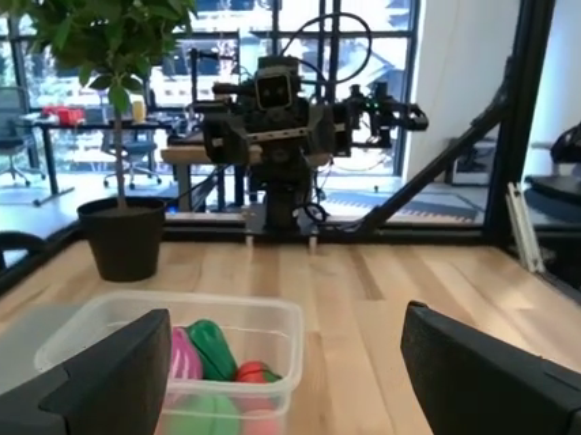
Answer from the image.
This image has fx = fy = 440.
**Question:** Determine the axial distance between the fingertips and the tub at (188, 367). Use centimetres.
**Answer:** 14.2cm forward.

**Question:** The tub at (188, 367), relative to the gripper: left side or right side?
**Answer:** My answer: left.

